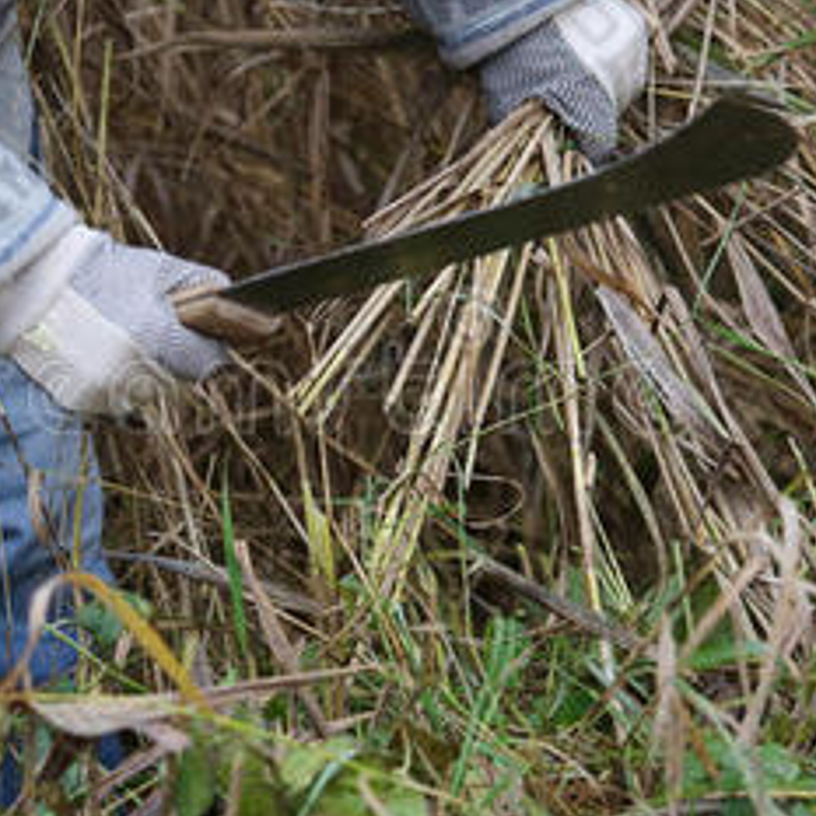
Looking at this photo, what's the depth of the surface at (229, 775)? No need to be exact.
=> 240 centimeters
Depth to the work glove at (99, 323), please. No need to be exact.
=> 255 centimeters
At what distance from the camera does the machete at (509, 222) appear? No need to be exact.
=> 256 centimeters
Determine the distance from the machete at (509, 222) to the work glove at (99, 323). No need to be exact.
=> 31 centimeters
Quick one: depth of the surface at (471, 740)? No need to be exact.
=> 250 centimeters
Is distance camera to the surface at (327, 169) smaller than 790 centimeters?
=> Yes
